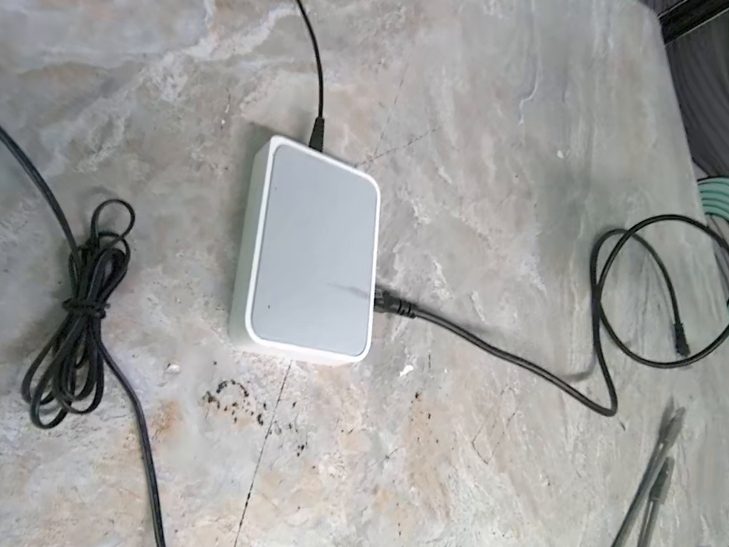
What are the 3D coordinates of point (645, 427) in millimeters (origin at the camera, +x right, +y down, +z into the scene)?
(260, 133, 455)

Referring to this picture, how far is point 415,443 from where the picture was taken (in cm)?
31.5

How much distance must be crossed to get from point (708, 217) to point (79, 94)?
0.774 meters

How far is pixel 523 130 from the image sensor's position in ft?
1.487

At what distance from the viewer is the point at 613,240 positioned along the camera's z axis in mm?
500

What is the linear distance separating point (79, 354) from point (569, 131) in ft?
1.459

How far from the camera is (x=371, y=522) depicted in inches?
11.34

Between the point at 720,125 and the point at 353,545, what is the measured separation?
74.3cm

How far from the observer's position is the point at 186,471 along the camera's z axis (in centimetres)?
24.6

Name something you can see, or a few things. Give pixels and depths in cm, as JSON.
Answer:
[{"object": "black plug", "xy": [390, 303], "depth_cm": 31.7}]

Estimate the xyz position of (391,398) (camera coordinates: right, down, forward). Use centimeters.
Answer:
(1.8, 7.0, 31.4)

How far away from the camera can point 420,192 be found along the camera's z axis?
364 millimetres

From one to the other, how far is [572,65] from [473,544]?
0.443 m

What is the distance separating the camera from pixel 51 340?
0.734 feet

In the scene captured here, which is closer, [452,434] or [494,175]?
[452,434]

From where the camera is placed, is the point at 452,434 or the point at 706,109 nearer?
the point at 452,434

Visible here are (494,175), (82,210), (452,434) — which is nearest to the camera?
(82,210)

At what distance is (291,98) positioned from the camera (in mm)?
324
